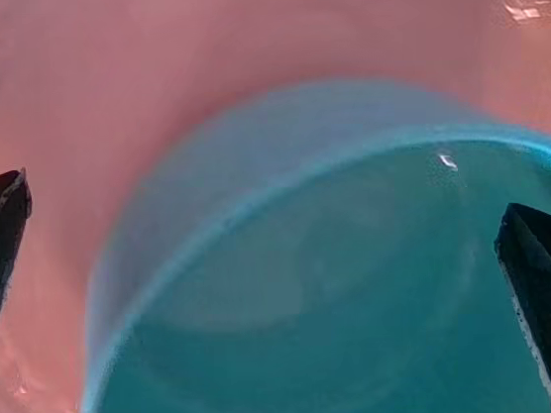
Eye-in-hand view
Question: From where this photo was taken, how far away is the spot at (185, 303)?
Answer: 16.1 cm.

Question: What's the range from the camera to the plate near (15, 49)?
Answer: 12.9 cm.

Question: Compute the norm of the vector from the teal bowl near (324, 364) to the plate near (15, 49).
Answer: 11.4 cm.

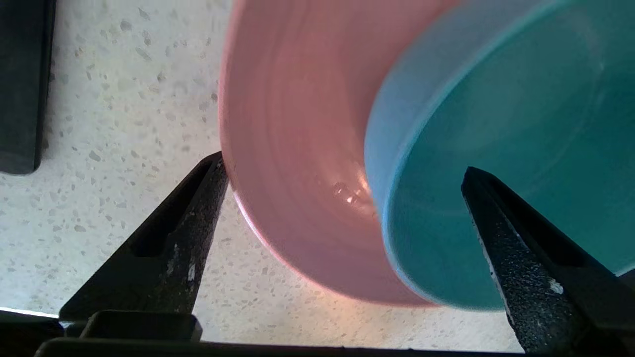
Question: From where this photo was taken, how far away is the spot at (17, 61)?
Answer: 11.4 cm.

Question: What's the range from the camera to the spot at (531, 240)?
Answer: 8.1 cm.

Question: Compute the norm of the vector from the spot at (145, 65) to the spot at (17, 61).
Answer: 4.2 cm.

